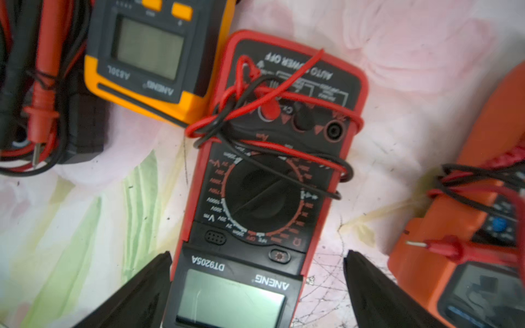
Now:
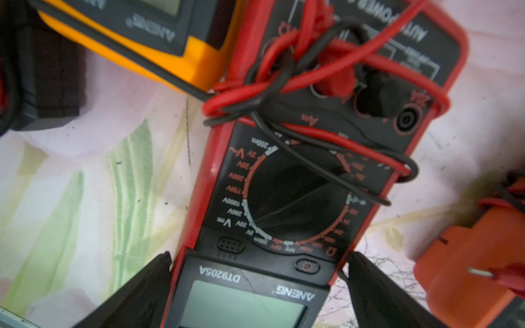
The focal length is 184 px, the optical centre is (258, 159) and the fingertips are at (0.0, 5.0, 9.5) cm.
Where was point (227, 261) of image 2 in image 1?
[213, 252]
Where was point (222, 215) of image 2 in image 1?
[207, 212]
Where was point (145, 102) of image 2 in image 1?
[152, 138]
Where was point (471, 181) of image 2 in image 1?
[418, 178]
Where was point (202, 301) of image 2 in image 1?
[195, 291]
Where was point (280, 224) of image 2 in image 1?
[250, 217]
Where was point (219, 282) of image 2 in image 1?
[207, 270]
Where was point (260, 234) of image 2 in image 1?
[237, 227]
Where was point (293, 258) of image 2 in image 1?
[266, 249]
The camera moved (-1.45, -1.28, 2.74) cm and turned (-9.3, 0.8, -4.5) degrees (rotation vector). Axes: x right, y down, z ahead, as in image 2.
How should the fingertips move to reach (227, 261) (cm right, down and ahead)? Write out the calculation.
Match in image 1: (213, 252)
Lens distortion: small
Without the rotation = (213, 252) rotated by (9.3, -0.8, 4.5) degrees = (208, 214)
Shift in y = 214 - 261 = -47 px
Pixels from centre = 214 - 159 = 55 px
Depth = (focal length * move down - pixels from centre * move ahead) / shift = (184 * (-1.28) - 55 * 2.74) / (-47) = (-235.52 - 150.7) / (-47) = -386.22 / (-47) = 8.2 cm
Right of the camera: about -1.4 cm
Down from the camera: about 4.3 cm
Offset = (right, down, depth) - fingertips = (-1.4, 4.3, 8.2) - (0.0, 5.0, 9.5) = (-1.4, -0.7, -1.3) cm
Is that point where the fingertips would close? maybe
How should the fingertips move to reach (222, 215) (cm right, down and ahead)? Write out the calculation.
Match in image 1: (207, 212)
Lens distortion: small
Without the rotation = (207, 212) rotated by (9.3, -0.8, 4.5) degrees = (203, 177)
Shift in y = 177 - 215 = -38 px
Pixels from centre = 177 - 159 = 18 px
Depth = (focal length * move down - pixels from centre * move ahead) / shift = (184 * (-1.28) - 18 * 2.74) / (-38) = (-235.52 - 49.32) / (-38) = -284.84 / (-38) = 7.5 cm
Right of the camera: about -1.5 cm
Down from the camera: about 2.1 cm
Offset = (right, down, depth) - fingertips = (-1.5, 2.1, 7.5) - (0.0, 5.0, 9.5) = (-1.5, -2.9, -2.0) cm
Is that point where the fingertips would close? no
